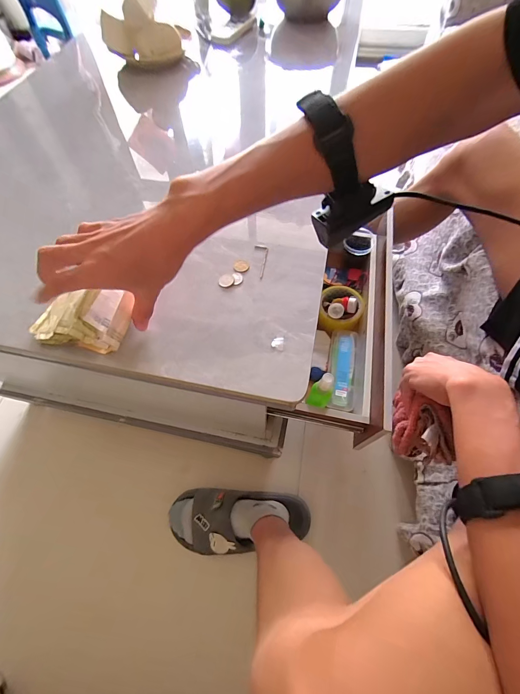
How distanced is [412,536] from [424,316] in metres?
0.47

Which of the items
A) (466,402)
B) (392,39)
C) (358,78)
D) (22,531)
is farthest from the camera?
(392,39)

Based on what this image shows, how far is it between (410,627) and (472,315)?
544 mm

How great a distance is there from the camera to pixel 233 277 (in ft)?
1.25

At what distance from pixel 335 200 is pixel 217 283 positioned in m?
0.17

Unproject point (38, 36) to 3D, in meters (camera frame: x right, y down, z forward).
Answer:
(-1.170, -1.639, 1.598)

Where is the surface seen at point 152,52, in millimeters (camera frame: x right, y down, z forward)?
(-228, -626, 644)

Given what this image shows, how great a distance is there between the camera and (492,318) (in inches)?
20.18

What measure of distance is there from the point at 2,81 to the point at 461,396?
281.5 centimetres

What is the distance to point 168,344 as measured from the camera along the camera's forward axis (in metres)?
0.34

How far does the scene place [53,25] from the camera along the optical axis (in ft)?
5.07

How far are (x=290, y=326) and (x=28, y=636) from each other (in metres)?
1.10

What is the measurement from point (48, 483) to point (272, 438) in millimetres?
963

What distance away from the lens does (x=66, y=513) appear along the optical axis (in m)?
1.07

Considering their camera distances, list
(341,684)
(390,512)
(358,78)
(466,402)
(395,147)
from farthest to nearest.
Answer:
1. (358,78)
2. (390,512)
3. (466,402)
4. (395,147)
5. (341,684)

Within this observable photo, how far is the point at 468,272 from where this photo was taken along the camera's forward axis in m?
0.61

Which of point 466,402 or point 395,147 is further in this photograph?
point 466,402

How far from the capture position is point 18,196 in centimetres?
175.6

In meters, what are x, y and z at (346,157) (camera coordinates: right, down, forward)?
(0.068, -0.148, 0.237)

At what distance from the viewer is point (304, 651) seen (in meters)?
0.20

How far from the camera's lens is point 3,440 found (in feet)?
3.53

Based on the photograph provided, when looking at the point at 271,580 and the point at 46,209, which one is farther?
the point at 46,209

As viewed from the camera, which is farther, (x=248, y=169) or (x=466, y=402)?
(x=466, y=402)
